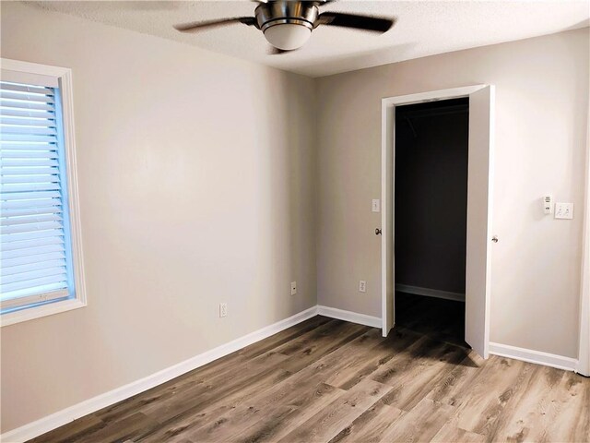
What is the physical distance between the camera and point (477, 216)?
3.38m

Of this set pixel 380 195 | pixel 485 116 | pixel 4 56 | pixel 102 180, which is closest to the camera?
pixel 4 56

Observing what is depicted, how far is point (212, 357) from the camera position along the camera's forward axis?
3.49 metres

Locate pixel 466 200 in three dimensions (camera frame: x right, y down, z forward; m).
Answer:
(1.87, -0.23, 4.89)

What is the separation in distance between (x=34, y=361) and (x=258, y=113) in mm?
2422

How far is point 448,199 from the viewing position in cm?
502

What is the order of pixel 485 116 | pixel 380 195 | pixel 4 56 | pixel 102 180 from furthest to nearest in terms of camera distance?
pixel 380 195 → pixel 485 116 → pixel 102 180 → pixel 4 56

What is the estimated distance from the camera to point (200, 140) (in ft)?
10.9

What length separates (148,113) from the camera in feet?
9.71

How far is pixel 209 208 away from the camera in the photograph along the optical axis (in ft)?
11.2

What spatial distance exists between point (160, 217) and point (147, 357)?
0.96 meters

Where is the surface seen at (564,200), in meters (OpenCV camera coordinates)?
(1.88, -0.14, 3.12)

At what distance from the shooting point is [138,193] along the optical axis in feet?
9.62

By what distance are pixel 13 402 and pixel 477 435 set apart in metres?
2.51

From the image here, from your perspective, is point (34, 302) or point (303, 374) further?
point (303, 374)

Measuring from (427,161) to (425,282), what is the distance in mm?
1415

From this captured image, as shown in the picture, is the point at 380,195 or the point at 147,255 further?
the point at 380,195

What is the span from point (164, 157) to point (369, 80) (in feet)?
6.54

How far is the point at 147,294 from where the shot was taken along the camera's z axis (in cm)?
302

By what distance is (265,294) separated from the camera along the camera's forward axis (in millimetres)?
3973

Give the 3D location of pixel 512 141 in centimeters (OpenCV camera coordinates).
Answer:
(160, -59, 330)

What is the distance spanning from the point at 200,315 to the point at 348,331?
1434 millimetres
